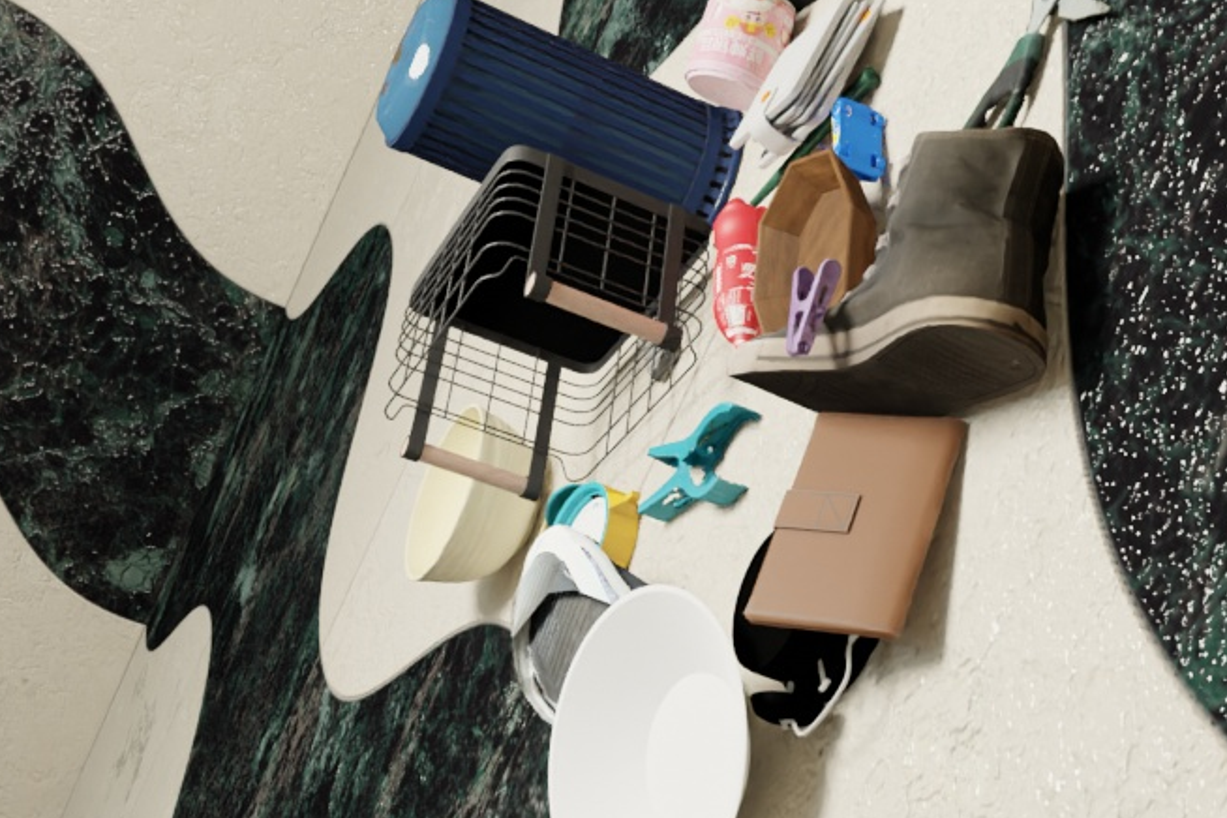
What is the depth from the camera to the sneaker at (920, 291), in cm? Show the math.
Opposite edges: (730, 361), (1046, 359)
Actual size across the view ≈ 16.3 cm
Size in the image = √((1046 − 730)² + (361 − 359)²) = 316 px
Focal length ≈ 1720 px
Depth = focal length × actual size / size in the image = 1720 × 16.3 / 316 = 88.7 cm
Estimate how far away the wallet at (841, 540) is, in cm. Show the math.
Opposite edges: (891, 417), (819, 631)
Actual size across the view ≈ 11.2 cm
Size in the image = √((891 − 819)² + (631 − 417)²) = 226 px
Depth = focal length × actual size / size in the image = 1720 × 11.2 / 226 = 85.2 cm
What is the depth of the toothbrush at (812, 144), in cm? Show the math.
Opposite edges: (721, 218), (873, 67)
Actual size across the view ≈ 14.5 cm
Size in the image = √((873 − 721)² + (218 − 67)²) = 214 px
Depth = focal length × actual size / size in the image = 1720 × 14.5 / 214 = 116.5 cm
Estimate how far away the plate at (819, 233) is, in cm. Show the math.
Opposite edges: (800, 157), (781, 334)
Actual size across the view ≈ 10.7 cm
Size in the image = √((800 − 781)² + (334 − 157)²) = 178 px
Depth = focal length × actual size / size in the image = 1720 × 10.7 / 178 = 103.4 cm
